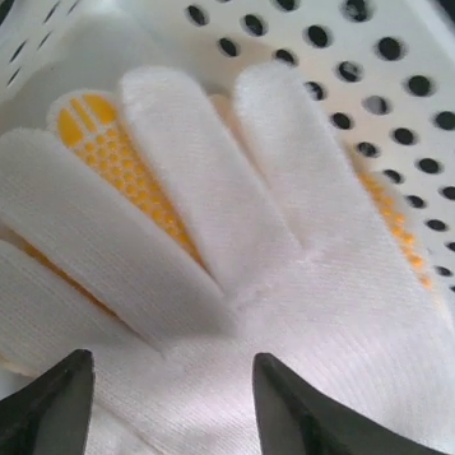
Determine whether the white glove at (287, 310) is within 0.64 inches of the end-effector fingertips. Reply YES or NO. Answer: NO
